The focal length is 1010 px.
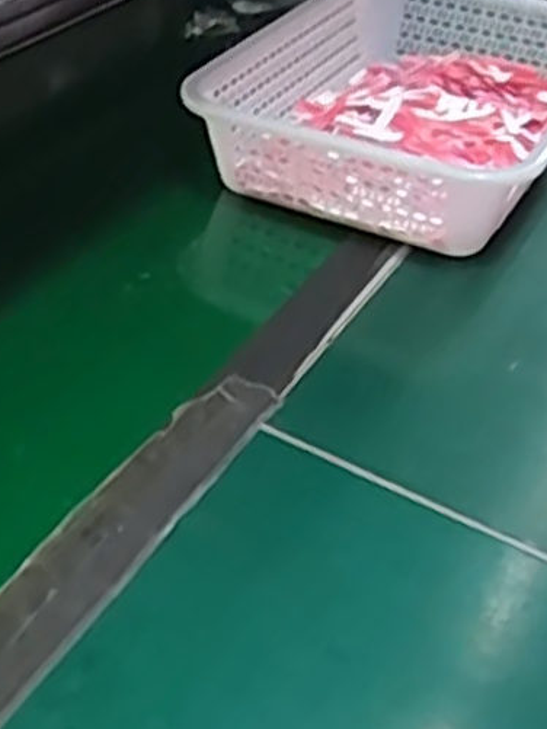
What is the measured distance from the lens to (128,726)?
0.424 m

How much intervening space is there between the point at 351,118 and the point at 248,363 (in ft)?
0.832

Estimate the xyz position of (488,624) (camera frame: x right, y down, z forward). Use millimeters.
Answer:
(101, 123, 480)

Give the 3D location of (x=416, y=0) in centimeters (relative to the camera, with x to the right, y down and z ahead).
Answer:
(13.5, -34.2, 94.7)

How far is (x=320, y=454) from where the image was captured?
0.553 m

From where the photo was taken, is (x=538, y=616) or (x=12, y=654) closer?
(x=12, y=654)

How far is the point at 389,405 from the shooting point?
0.580 metres

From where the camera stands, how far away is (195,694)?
0.438 metres

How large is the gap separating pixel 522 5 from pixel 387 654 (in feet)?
2.193

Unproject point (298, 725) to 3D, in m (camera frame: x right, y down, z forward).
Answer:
(0.011, 0.154, 0.433)

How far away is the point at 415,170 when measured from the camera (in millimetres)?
672

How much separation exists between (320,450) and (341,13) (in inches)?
20.71

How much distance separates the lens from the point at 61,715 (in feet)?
1.381

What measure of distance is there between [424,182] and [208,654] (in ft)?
1.211

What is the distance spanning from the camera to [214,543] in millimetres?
504

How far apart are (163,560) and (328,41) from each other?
58.2 centimetres

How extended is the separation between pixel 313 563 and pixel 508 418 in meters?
0.164

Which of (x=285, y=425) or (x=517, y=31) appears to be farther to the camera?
(x=517, y=31)

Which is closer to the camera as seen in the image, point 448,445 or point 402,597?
point 402,597

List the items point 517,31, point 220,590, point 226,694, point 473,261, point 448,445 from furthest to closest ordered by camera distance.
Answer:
point 517,31 → point 473,261 → point 448,445 → point 220,590 → point 226,694

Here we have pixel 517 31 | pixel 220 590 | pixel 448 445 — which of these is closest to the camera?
pixel 220 590

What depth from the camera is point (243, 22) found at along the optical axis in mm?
1086

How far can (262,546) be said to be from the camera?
0.507 m
